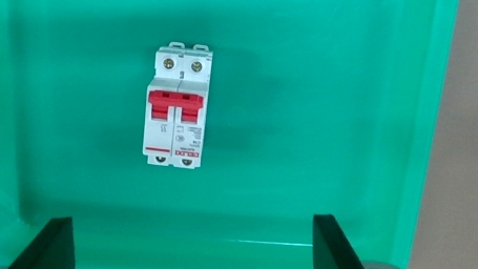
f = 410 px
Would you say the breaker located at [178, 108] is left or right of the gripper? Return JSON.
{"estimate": "left"}
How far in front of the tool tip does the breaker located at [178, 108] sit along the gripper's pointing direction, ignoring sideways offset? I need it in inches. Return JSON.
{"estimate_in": 3.1}
